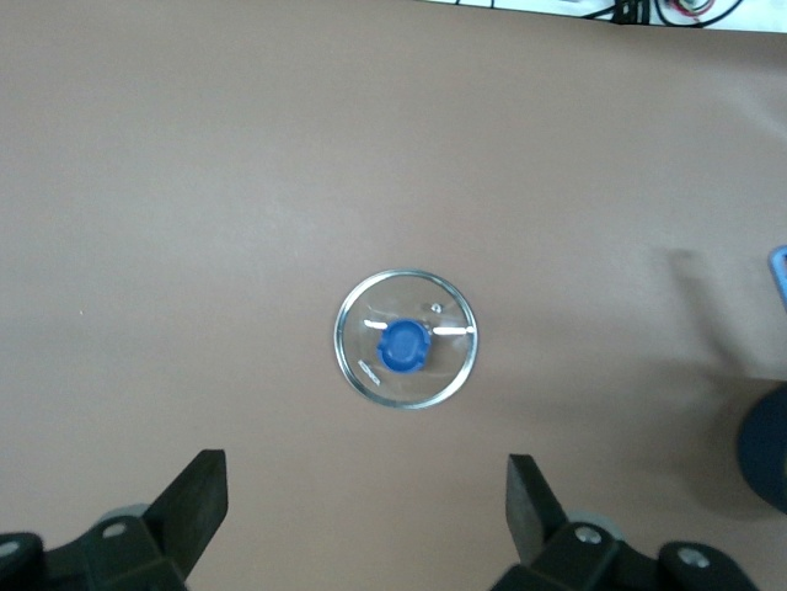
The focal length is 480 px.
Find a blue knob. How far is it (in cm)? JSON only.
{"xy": [406, 341], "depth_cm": 52.9}
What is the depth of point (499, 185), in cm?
57.1
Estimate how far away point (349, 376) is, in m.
0.585
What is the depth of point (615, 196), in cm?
56.7
